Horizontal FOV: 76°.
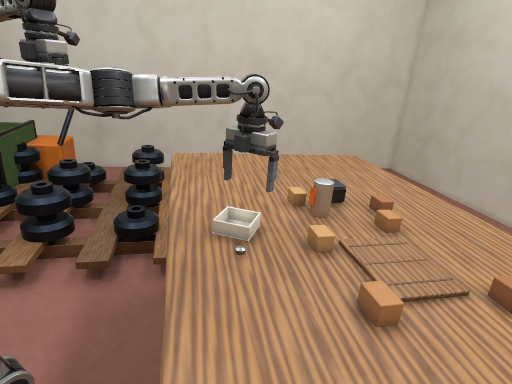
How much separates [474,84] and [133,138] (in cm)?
390.4

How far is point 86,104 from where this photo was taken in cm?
61.4

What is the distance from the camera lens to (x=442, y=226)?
3.589ft

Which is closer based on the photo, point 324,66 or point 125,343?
point 125,343

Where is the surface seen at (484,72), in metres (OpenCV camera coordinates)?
(2.380, -1.245, 3.404)

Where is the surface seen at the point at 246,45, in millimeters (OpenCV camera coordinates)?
(-113, -1741, 3884)

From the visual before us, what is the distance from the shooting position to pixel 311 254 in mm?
863

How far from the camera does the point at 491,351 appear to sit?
590mm

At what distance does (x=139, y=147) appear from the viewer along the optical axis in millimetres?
4029

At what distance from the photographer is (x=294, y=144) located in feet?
14.655

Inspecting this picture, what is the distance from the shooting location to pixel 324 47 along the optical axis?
4.093 meters

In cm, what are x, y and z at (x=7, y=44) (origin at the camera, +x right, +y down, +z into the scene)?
(-256.5, -152.2, 337.3)

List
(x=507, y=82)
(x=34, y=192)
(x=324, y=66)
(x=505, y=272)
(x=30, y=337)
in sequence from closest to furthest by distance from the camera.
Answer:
(x=505, y=272) → (x=30, y=337) → (x=34, y=192) → (x=507, y=82) → (x=324, y=66)

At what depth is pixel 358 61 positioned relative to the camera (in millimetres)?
4253

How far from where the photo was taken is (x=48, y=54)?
0.715 metres

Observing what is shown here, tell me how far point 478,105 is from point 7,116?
201.08 inches

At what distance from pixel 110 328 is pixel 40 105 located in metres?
1.359

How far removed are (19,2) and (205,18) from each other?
11.023 ft

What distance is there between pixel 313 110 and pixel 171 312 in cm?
406.3

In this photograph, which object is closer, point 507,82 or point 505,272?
point 505,272

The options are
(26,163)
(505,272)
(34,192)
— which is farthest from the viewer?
(26,163)

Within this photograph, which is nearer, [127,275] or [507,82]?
[127,275]

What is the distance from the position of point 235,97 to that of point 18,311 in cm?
173.9
